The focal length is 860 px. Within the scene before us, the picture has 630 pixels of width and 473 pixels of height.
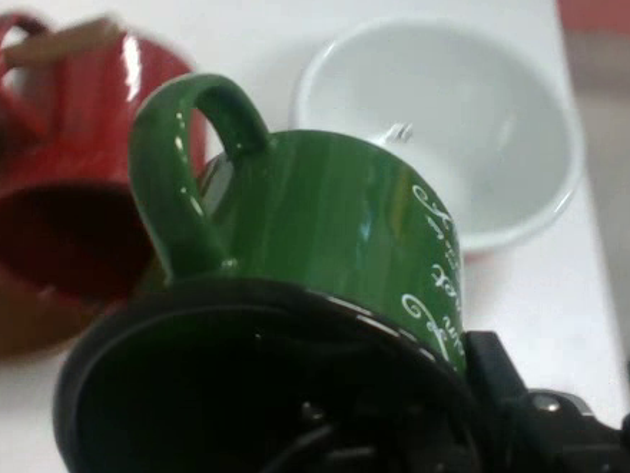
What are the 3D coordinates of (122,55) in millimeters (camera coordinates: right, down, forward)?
(-77, -73, 348)

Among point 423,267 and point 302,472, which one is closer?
point 302,472

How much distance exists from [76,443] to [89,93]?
8.24 inches

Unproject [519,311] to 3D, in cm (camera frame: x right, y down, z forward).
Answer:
(10.8, 4.0, 46.2)

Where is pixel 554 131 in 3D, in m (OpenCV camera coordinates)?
(0.127, -0.056, 0.460)

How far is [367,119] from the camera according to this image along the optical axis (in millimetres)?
496

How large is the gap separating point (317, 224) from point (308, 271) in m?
0.01

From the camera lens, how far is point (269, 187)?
16.1 centimetres

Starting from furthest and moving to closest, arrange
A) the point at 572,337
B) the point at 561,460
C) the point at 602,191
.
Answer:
1. the point at 602,191
2. the point at 572,337
3. the point at 561,460

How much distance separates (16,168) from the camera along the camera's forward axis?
31.4 centimetres

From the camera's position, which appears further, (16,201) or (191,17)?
(191,17)

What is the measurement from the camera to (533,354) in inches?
17.82

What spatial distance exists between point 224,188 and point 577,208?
37.7cm

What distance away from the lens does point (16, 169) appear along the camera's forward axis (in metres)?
0.31

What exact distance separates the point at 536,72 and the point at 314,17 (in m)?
0.15

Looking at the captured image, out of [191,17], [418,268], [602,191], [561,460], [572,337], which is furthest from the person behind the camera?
[602,191]

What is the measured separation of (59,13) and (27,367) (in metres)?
0.23

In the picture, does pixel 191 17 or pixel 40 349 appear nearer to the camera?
pixel 40 349

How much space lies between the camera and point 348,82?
47.5 centimetres

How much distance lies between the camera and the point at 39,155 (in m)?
0.32

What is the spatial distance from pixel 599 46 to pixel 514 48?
1.16 meters

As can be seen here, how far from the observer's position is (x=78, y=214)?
382 mm

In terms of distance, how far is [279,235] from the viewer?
0.15m
